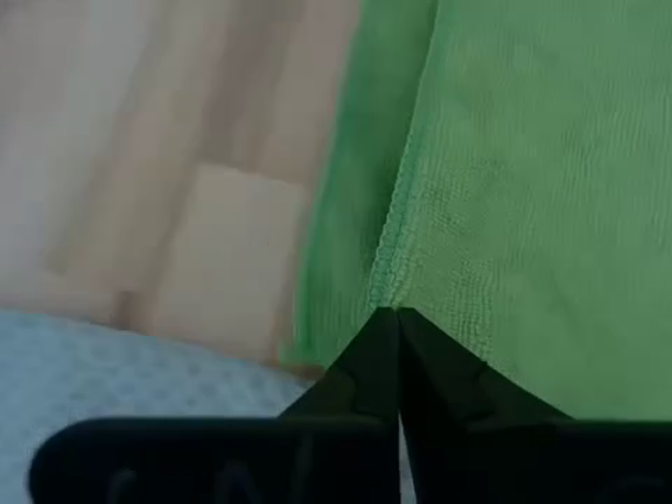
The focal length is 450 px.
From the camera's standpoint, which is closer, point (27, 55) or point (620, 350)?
point (620, 350)

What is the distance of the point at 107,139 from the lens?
6.60 inches

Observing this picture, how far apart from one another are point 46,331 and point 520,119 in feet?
0.583

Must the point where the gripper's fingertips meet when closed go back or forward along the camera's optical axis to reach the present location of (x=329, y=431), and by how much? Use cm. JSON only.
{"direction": "back", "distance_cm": 7.4}

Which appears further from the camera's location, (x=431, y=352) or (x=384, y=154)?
(x=384, y=154)

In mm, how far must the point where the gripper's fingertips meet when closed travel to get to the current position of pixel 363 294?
46

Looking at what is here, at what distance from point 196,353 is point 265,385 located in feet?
0.083

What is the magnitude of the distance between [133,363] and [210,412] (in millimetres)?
29

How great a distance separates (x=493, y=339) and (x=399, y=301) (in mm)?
34

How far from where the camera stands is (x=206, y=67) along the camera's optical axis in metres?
0.172

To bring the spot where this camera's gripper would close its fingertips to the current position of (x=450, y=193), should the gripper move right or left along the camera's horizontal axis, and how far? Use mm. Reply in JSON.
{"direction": "right", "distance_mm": 24}

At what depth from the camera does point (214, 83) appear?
0.171 meters

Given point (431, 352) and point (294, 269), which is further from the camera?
point (294, 269)

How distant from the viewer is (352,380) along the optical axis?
69 millimetres

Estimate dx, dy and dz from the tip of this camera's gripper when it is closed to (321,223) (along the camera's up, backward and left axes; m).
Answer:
(0.030, -0.051, 0.021)

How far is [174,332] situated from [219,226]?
39mm

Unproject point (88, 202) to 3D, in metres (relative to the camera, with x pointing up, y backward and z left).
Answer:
(0.017, -0.163, 0.086)

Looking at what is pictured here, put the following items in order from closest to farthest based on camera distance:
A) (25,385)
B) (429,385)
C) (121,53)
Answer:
(429,385) → (25,385) → (121,53)

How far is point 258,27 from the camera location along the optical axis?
0.175m

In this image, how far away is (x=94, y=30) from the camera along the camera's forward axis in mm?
176

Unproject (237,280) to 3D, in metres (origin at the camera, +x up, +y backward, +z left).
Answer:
(-0.010, -0.157, 0.034)

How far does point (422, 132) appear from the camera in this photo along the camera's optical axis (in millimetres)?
163

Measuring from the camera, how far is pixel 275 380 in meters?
0.143

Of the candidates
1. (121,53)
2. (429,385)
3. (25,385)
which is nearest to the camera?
(429,385)

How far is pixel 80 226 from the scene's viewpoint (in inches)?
6.38

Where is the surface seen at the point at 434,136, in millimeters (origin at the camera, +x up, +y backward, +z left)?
(42, -162, -36)
